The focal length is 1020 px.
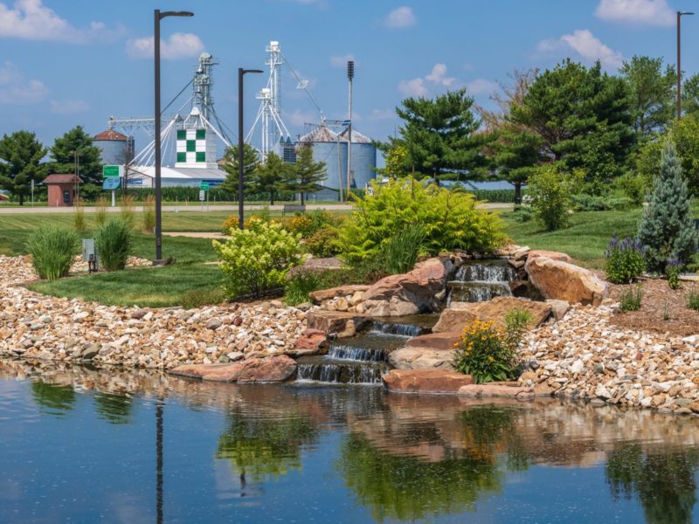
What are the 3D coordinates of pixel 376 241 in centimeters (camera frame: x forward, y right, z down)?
(2353, 61, -47)

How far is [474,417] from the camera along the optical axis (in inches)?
555

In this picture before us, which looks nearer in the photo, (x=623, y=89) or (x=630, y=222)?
(x=630, y=222)

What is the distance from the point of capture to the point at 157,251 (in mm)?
28141

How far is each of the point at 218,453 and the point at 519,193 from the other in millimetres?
46685

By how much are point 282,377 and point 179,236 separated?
74.7 ft

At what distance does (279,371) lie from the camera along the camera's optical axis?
1722 centimetres

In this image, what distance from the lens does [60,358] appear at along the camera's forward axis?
19.6 m

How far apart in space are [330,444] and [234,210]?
5191cm

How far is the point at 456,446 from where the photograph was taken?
1230cm

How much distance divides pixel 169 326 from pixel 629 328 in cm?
875

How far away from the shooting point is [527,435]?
42.3 feet

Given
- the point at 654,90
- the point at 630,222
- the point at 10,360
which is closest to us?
the point at 10,360

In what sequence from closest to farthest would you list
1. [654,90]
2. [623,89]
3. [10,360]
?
[10,360], [623,89], [654,90]

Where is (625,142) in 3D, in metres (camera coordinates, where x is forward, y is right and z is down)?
(54.03, 14.60, -6.32)

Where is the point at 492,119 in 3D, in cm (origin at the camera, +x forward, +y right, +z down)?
(7262, 1017, -1017)

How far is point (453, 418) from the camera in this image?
14.0 meters

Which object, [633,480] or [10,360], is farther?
[10,360]

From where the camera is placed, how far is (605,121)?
52.3 meters

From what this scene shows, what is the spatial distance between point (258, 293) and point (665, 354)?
9128 mm

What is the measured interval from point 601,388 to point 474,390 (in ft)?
6.34

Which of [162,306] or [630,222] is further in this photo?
[630,222]

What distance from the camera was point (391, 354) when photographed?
17.4 m
